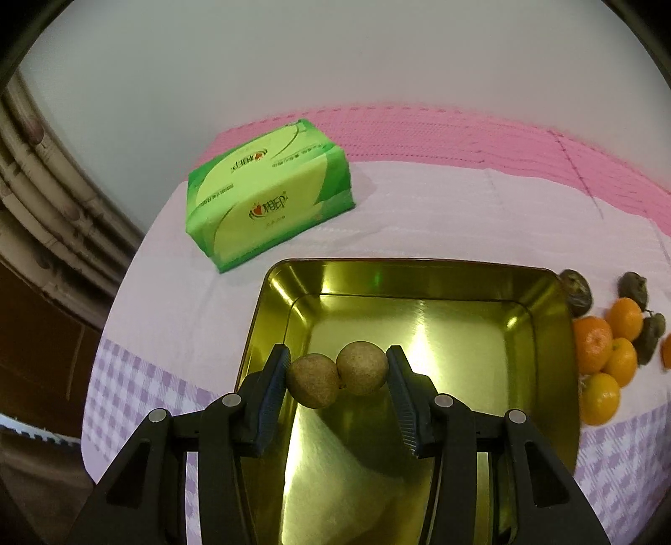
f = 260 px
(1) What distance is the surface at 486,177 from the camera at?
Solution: 216 mm.
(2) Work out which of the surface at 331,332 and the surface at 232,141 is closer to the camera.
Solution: The surface at 331,332.
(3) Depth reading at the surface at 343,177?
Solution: 189 mm.
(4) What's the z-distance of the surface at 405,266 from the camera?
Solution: 139 mm.
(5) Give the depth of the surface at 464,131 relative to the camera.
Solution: 259 mm.
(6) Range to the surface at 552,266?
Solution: 160 mm.
